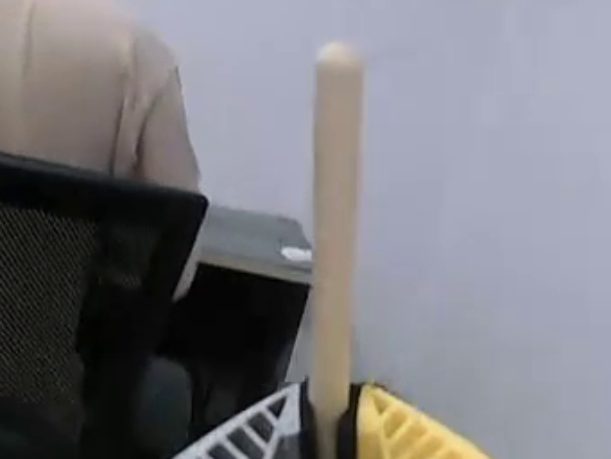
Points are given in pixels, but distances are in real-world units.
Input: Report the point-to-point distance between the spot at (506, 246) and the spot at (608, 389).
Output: 0.32m.
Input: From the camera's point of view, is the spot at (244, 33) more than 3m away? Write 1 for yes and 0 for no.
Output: 0
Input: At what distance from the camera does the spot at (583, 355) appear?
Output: 1.08m.
